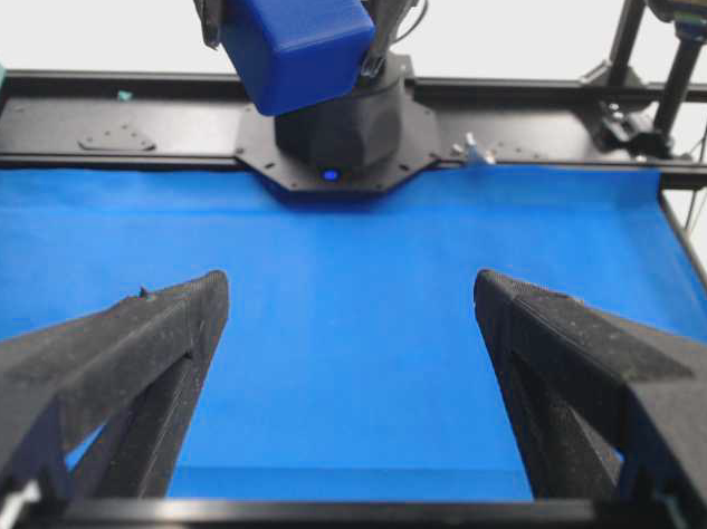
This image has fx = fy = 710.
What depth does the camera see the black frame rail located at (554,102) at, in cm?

The depth is 81 cm.

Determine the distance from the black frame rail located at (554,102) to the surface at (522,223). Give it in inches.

They're about 9 in apart.

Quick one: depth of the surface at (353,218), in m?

I'd estimate 0.64 m.

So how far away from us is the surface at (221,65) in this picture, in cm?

That's 86 cm.

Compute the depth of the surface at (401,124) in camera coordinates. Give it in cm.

68 cm or so.

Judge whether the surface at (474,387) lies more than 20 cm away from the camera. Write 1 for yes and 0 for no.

1

